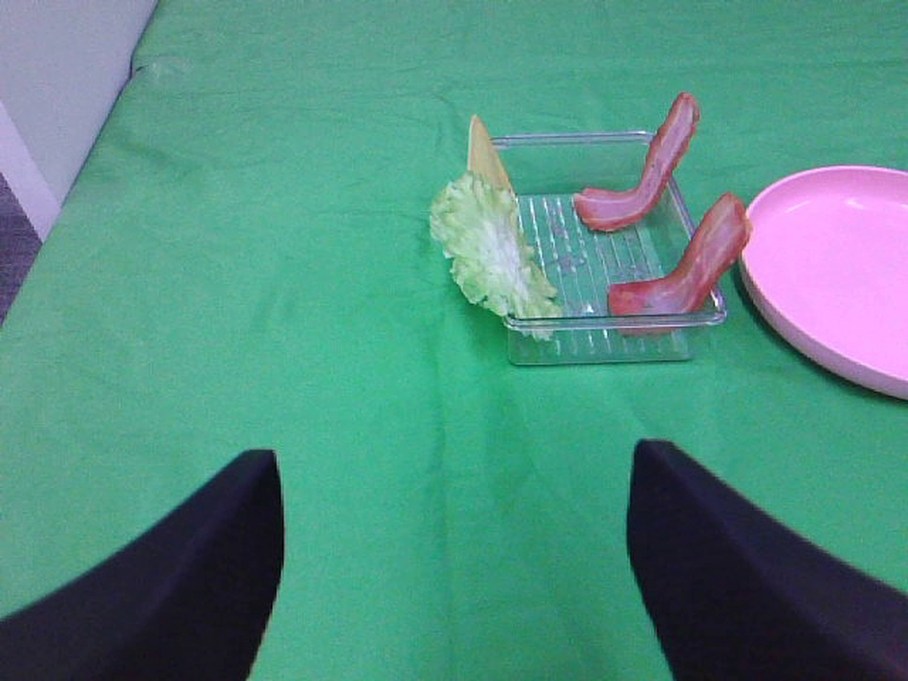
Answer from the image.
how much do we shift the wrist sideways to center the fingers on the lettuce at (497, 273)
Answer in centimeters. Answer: right by 3.3 centimeters
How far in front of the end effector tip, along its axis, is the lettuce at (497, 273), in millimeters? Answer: approx. 305 millimeters
